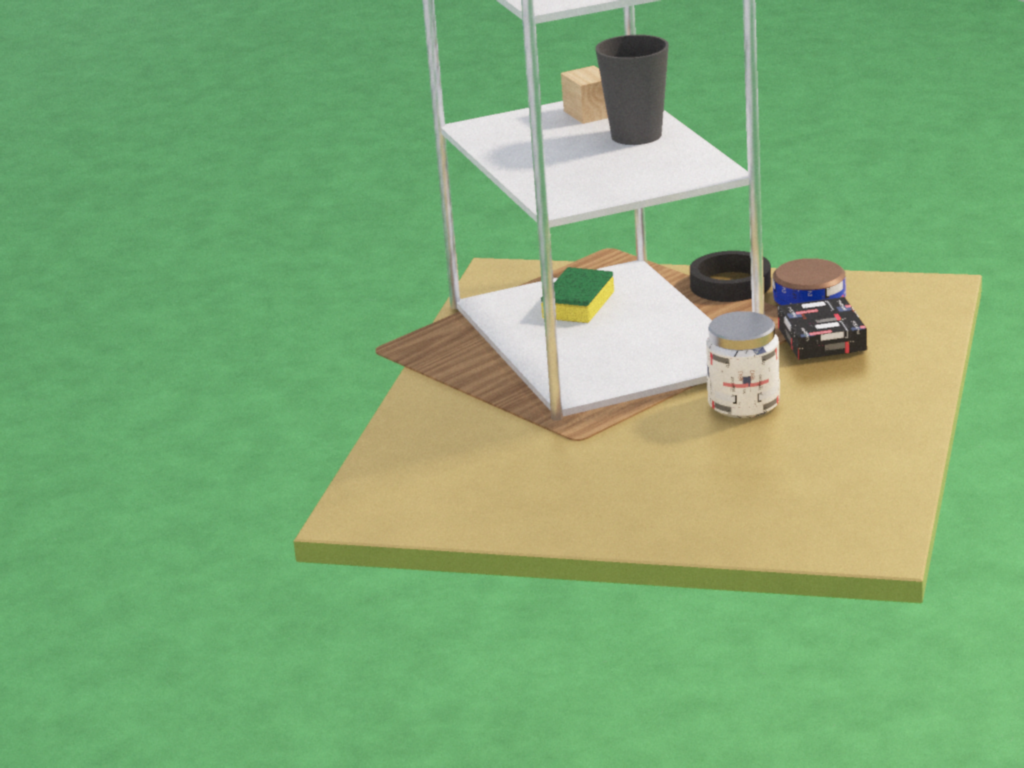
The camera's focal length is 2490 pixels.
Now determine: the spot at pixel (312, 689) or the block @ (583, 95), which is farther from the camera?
That's the spot at pixel (312, 689).
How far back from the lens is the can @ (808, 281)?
About 2.88 m from the camera.
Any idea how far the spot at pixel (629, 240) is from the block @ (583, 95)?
Just about 2.33 m.
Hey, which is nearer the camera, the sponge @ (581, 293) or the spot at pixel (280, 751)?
Going with the sponge @ (581, 293).
